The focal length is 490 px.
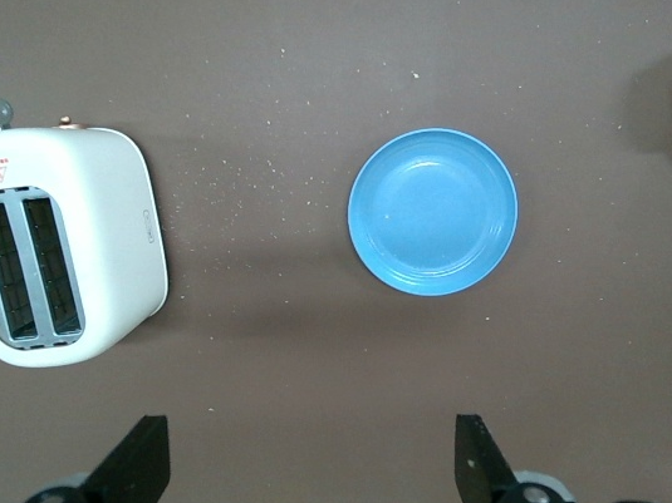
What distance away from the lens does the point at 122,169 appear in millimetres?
513

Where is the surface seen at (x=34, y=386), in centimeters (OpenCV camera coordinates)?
(-39.5, 17.8, 64.4)

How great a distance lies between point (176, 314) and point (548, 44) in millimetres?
553

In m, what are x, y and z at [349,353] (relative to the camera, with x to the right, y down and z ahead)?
(0.018, 0.131, 0.630)

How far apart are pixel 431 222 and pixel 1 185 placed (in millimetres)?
437

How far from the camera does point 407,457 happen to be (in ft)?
2.170

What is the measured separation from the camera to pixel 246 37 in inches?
21.61

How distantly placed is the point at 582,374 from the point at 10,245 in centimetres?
67.5

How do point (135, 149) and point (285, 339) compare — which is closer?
point (135, 149)

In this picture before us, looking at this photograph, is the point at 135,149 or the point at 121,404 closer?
the point at 135,149

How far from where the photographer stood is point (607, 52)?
547 mm

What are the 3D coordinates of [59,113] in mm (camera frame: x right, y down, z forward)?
(-324, -162, 569)

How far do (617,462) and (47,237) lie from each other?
29.49 inches

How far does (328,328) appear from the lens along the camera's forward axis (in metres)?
0.623

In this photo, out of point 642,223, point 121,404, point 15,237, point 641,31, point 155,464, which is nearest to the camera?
point 155,464

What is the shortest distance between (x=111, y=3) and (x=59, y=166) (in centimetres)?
23.8

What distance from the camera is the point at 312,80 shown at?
558mm

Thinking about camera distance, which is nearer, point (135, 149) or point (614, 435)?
point (135, 149)

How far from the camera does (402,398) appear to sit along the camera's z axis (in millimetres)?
643

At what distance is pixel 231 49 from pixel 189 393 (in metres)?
0.434

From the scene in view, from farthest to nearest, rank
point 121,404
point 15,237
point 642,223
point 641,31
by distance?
point 121,404, point 642,223, point 641,31, point 15,237

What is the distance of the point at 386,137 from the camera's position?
572 mm

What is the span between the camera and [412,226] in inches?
23.07
